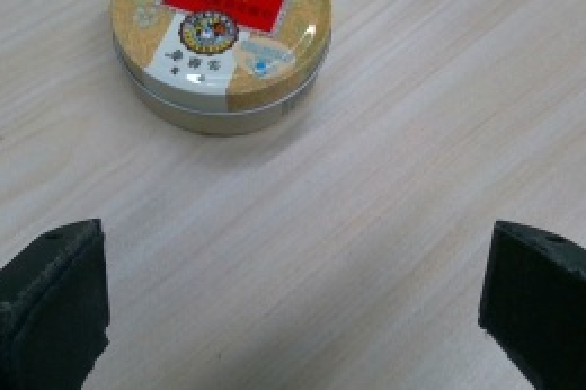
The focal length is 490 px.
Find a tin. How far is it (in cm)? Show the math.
Location: (224, 32)
Endpoints: (116, 40), (330, 40)
Apparent size = 330 − 116 = 214 px
Real size ≈ 6.5 cm
Depth = focal length × real size ÷ apparent size = 490 × 6.5 ÷ 214 = 14.9 cm
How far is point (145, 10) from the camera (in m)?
0.152
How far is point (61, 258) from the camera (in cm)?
7.9
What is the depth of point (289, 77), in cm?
14.5
